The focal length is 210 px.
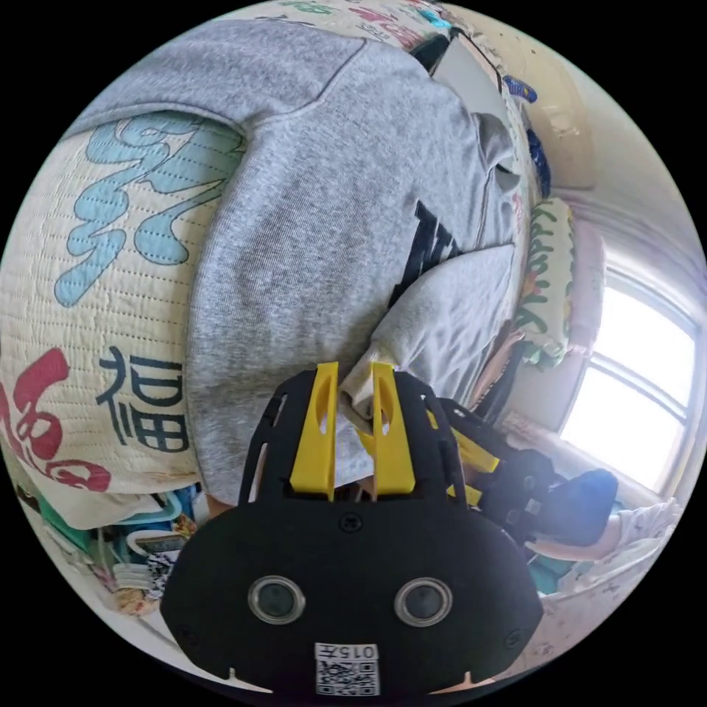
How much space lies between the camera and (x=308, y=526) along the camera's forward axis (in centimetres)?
4.5

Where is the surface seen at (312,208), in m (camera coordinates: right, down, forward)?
(-0.042, -0.149, 0.168)

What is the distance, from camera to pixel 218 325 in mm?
158

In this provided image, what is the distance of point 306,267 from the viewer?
0.191 meters

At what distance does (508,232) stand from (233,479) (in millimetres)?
922

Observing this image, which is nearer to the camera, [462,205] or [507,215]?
[462,205]

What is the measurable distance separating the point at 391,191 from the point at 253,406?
11.94 inches

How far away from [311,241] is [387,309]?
13.5 centimetres

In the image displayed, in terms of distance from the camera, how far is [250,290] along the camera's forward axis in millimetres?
168

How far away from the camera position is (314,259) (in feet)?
0.633

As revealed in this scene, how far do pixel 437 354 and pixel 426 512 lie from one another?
0.370 m

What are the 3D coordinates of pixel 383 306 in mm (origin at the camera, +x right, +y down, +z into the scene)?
(37, -71, 266)

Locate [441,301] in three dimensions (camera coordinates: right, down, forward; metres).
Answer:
(0.134, -0.092, 0.299)

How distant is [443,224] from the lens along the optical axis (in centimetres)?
28.6

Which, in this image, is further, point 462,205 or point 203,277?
point 462,205

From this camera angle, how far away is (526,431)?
133.7 cm

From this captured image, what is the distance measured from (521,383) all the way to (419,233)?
200.4 cm

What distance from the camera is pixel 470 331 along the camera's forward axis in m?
0.474

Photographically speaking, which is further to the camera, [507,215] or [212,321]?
[507,215]

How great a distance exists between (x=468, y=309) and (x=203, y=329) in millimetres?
486

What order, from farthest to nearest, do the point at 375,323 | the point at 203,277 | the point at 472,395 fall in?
1. the point at 472,395
2. the point at 375,323
3. the point at 203,277

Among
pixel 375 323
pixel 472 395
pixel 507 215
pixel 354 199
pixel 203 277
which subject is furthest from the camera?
pixel 472 395

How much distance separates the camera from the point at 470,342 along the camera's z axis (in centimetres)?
49.8
